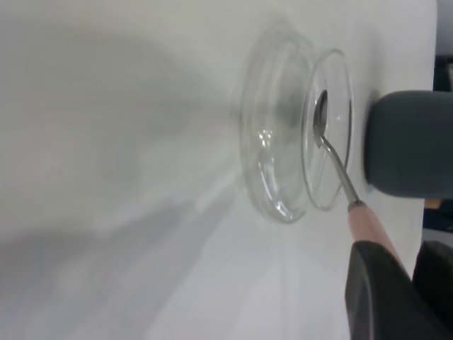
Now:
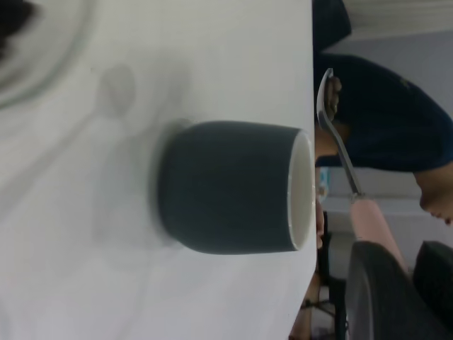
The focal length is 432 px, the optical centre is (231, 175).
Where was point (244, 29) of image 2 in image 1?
[407, 50]
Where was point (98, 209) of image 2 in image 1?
[344, 120]
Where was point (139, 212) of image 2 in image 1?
[355, 141]
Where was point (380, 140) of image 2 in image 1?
out of view
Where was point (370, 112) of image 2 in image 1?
out of view
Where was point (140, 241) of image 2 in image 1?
[354, 163]
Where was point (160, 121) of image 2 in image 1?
[370, 83]
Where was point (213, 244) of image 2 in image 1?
[410, 177]
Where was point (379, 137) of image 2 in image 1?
out of view
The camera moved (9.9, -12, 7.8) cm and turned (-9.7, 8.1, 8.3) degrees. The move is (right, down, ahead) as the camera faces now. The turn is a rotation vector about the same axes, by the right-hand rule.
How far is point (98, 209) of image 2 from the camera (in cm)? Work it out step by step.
Same point in image 1: (344, 120)
Lens distortion: small
With the camera's turn undone = (344, 120) rotated by (9.7, -8.1, -8.3) degrees = (269, 34)
Parallax in y = 34 - 209 = -175 px
Pixels from centre = 34 - 175 = -141 px
Depth = (focal length · move down - pixels from centre · move ahead) / parallax = (432 · (-12) - (-141) · 7.8) / (-175) = (-5184 - (-1099.8)) / (-175) = -4084.2 / (-175) = 23.3 cm
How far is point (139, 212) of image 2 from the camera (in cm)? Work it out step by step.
Same point in image 1: (355, 141)
Lens distortion: small
With the camera's turn undone = (355, 141) rotated by (9.7, -8.1, -8.3) degrees = (282, 55)
Parallax in y = 55 - 212 = -157 px
Pixels from centre = 55 - 175 = -120 px
Depth = (focal length · move down - pixels from centre · move ahead) / parallax = (432 · (-12) - (-120) · 7.8) / (-157) = (-5184 - (-936)) / (-157) = -4248 / (-157) = 27.1 cm
